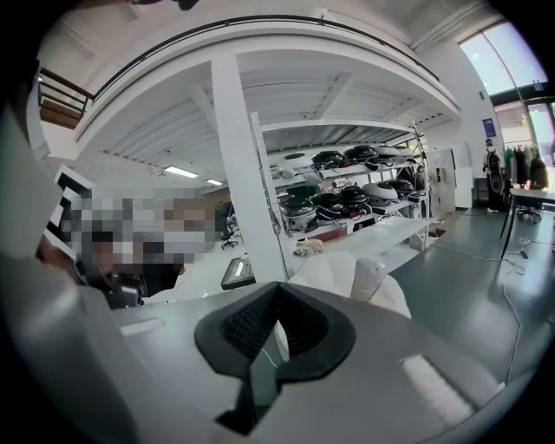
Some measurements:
How far back from the lens is the spot at pixel (x=268, y=178)?
=> 34 inches
If you measured straight from the spot at pixel (x=262, y=245) to the spot at pixel (x=366, y=236) with a ruler, what would you get?
=> 53 inches
In three-dimensional space, how far apart are the spot at pixel (x=186, y=161) and the spot at pixel (x=312, y=221)?
=> 143 inches
So how far away from us is the spot at pixel (x=366, y=236) in this picture?
=> 58 inches
